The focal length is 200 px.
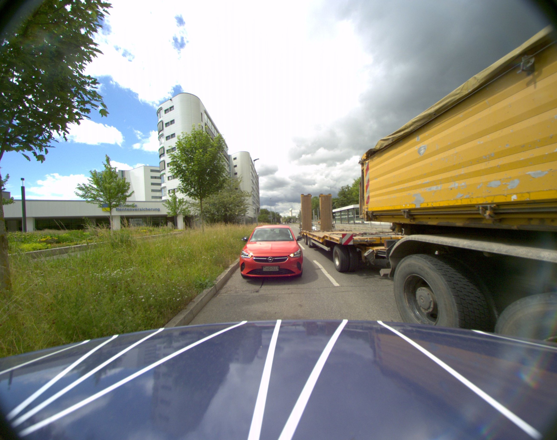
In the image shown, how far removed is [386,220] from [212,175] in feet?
34.9

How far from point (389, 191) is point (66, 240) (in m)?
18.2

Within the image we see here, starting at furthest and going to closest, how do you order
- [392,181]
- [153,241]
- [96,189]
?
[96,189]
[153,241]
[392,181]

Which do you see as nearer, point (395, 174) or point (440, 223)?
point (440, 223)

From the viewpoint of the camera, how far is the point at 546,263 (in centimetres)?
134

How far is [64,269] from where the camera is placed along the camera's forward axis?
496cm

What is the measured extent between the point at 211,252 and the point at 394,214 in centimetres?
628

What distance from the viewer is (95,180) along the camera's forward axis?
14.9 m

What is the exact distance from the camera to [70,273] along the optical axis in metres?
4.83

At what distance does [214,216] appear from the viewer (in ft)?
68.8

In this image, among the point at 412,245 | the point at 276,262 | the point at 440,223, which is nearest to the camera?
the point at 440,223

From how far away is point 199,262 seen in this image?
19.7ft

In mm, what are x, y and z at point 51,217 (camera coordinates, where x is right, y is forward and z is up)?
(-35705, 30607, 736)

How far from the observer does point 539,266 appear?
1.51 meters

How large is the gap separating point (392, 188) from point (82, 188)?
67.3 ft

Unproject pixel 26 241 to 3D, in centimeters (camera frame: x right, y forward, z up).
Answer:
(-1390, 1074, -105)

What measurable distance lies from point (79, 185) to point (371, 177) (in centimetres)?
2022

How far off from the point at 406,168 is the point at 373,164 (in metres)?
0.97

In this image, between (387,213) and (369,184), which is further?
(369,184)

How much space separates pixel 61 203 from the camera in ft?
97.0

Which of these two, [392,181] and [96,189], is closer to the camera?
[392,181]

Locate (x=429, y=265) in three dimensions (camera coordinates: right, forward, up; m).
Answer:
(2.16, 2.82, -0.62)

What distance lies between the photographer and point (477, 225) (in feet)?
5.18
